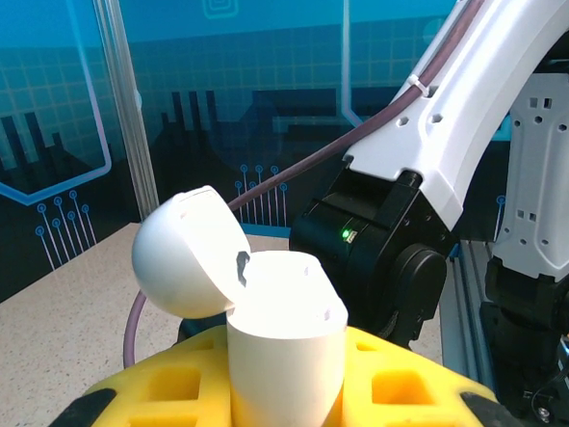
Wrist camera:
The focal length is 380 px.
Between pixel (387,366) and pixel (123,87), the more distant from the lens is pixel (123,87).
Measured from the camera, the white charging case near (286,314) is 2.4 inches away.
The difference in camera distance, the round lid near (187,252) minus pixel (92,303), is -22.0 inches.
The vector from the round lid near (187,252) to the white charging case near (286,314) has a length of 0.8 inches.
